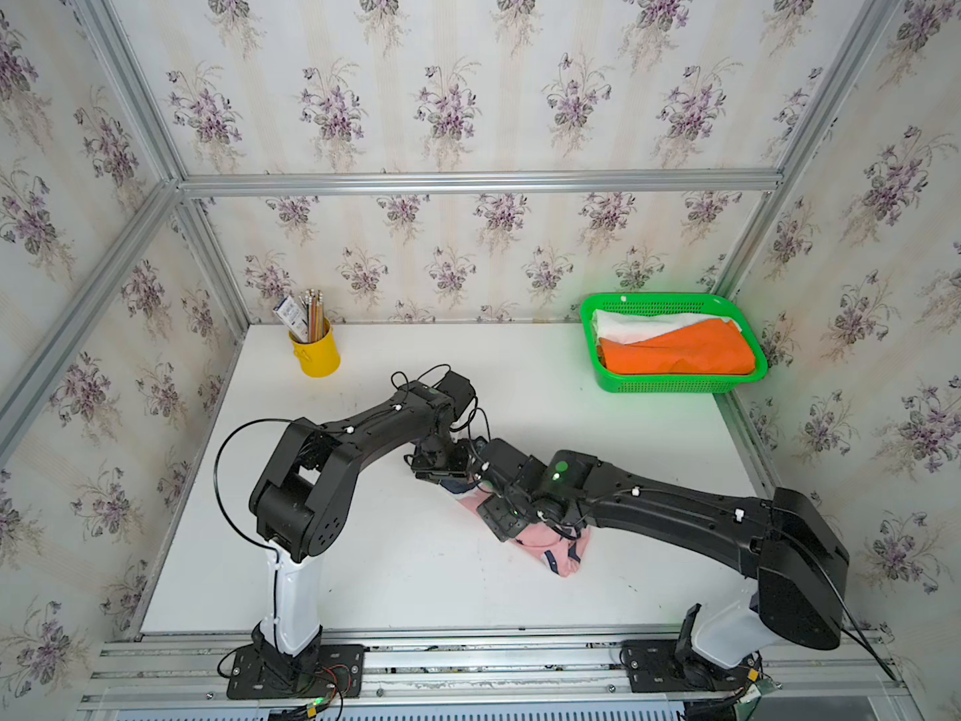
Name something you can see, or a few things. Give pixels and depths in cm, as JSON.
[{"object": "white shorts", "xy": [625, 330], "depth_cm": 112.4}, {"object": "green plastic basket", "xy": [617, 382], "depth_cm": 103.8}, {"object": "yellow pencil cup", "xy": [320, 358], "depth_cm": 106.2}]
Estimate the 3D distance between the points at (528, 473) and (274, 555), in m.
0.320
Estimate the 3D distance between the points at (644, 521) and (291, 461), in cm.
37.9
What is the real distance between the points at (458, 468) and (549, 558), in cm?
21.2
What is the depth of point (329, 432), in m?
0.547
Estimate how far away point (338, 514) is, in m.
0.526
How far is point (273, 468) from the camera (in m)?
0.533
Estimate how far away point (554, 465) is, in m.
0.596
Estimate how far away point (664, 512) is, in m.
0.500
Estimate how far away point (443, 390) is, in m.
0.801
